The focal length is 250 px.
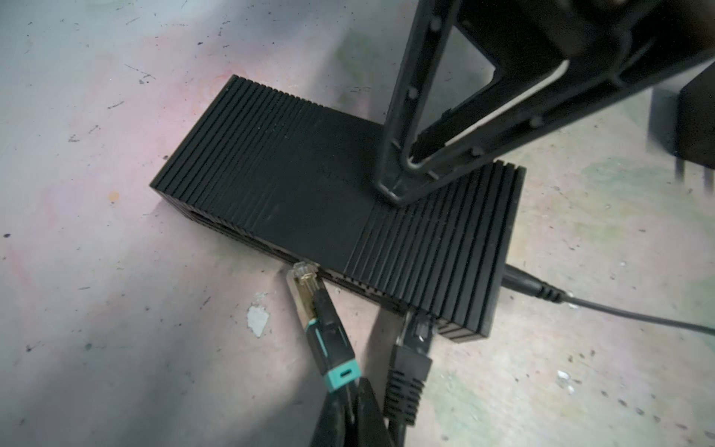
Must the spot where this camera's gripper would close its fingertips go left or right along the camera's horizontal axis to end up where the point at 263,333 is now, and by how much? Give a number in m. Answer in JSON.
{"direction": "left", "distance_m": 0.036}

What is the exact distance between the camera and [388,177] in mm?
98

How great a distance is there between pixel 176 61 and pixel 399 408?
0.237 m

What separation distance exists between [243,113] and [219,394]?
0.381 ft

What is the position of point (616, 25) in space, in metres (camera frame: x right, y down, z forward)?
(0.051, -0.039, 0.048)

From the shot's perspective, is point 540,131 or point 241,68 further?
point 241,68

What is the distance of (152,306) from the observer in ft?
0.377

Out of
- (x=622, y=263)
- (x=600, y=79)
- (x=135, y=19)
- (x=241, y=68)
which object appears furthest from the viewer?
(x=135, y=19)

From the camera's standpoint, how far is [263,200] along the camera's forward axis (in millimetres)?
105

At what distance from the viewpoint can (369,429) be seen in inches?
2.68

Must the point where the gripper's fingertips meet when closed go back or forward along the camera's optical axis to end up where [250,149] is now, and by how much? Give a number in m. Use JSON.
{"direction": "forward", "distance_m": 0.019}

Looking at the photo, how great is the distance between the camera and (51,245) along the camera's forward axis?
0.128m

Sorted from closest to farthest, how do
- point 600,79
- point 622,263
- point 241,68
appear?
point 600,79
point 622,263
point 241,68

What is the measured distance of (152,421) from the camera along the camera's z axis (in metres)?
0.098

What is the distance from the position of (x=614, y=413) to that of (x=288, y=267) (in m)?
0.141

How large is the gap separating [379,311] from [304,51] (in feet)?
0.559

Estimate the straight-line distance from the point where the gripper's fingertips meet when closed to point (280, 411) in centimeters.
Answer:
2.7

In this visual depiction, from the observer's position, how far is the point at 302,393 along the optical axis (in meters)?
0.099

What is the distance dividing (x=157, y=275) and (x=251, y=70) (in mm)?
134

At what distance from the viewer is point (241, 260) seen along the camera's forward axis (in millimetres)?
121

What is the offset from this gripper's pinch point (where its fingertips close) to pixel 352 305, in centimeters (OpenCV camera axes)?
(0.3, -2.5, 1.7)

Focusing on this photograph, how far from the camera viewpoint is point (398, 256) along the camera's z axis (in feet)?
0.311

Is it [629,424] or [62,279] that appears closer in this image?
[629,424]

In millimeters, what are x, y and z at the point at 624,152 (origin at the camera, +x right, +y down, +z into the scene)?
(150, -46, 136)

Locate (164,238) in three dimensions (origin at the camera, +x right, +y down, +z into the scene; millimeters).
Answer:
(-92, -3, 127)

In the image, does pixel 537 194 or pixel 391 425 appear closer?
pixel 391 425

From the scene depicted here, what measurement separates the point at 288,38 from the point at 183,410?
0.215m
